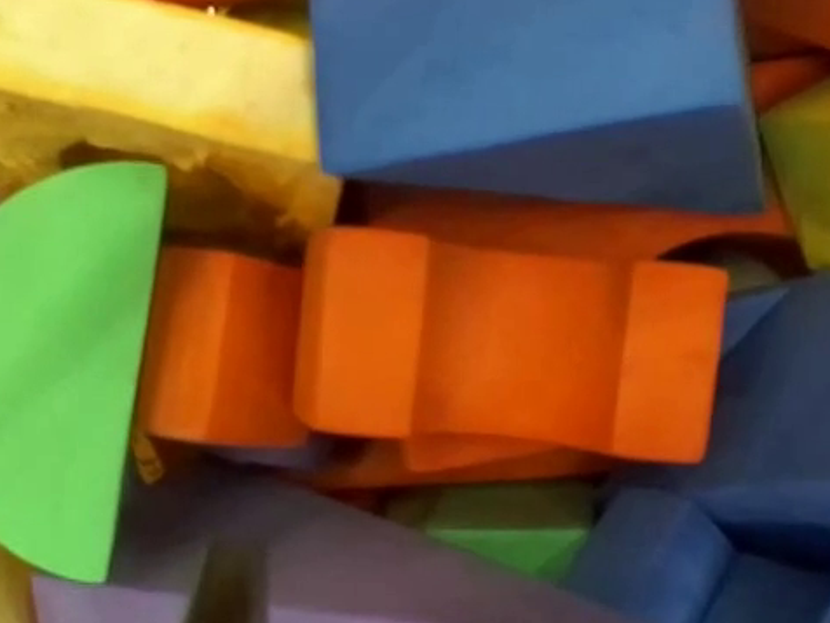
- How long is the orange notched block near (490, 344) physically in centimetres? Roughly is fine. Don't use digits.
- eight centimetres
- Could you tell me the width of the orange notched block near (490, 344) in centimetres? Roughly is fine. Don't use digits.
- three centimetres
